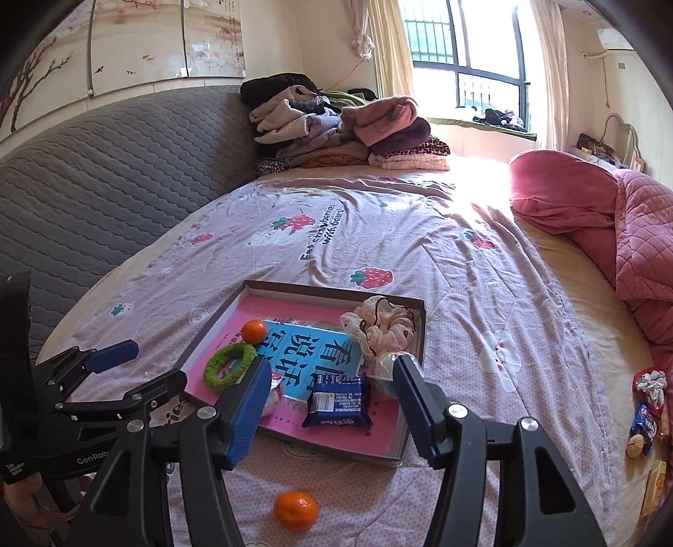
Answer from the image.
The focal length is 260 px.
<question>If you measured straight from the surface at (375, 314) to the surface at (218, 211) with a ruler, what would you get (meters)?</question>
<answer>around 0.715 meters</answer>
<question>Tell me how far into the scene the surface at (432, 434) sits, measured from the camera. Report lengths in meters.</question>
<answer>around 0.068 meters</answer>
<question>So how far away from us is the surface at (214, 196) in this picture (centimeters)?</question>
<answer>around 100.8 centimeters</answer>
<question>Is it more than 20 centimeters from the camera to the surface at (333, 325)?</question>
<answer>yes</answer>
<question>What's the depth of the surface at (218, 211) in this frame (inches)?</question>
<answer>around 30.8 inches</answer>
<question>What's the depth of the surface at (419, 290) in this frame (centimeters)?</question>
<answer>around 40.9 centimeters</answer>
